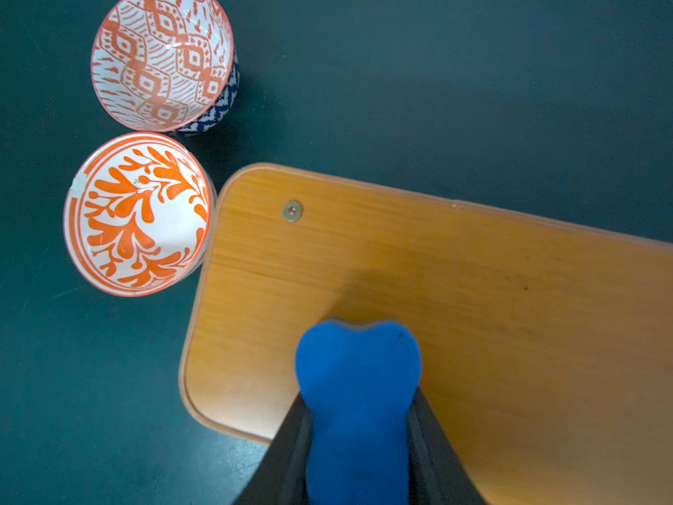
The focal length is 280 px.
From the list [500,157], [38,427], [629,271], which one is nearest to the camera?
[629,271]

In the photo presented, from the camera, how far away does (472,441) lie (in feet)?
0.327

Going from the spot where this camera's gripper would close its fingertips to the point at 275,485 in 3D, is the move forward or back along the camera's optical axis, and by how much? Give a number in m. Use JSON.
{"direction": "back", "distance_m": 0.035}

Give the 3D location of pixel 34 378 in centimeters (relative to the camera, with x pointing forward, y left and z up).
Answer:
(27.7, 28.6, -11.1)

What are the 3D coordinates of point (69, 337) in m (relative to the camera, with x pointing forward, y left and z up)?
(0.277, 0.254, -0.075)

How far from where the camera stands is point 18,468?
271 mm

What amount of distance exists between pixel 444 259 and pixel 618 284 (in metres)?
0.062

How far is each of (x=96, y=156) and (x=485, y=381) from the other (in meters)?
0.283

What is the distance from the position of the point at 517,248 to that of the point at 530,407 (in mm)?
53

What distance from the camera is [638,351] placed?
0.317 ft

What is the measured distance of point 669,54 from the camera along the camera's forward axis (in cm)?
24.0

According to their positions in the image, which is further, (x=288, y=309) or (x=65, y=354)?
(x=65, y=354)

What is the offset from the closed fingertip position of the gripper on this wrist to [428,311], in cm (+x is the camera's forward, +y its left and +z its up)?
(1.0, -2.7, 2.9)

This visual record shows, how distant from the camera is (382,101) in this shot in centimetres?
26.4

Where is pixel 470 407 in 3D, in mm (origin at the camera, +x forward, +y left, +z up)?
(101, -48, -52)

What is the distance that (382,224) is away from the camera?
11.0 centimetres

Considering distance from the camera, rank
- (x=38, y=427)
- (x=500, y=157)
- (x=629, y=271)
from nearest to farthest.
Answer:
(x=629, y=271) < (x=500, y=157) < (x=38, y=427)

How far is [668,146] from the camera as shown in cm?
23.4

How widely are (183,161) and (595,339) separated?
0.864 feet

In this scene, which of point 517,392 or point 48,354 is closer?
point 517,392

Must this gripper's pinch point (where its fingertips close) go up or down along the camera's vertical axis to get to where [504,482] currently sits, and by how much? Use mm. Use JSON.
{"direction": "down", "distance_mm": 25}

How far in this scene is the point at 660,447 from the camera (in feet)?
0.307

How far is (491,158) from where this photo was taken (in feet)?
0.816

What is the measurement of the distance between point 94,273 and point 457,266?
24.6 cm

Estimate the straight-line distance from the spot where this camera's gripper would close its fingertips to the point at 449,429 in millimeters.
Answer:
35

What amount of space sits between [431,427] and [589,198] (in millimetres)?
266

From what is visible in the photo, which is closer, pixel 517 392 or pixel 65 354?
pixel 517 392
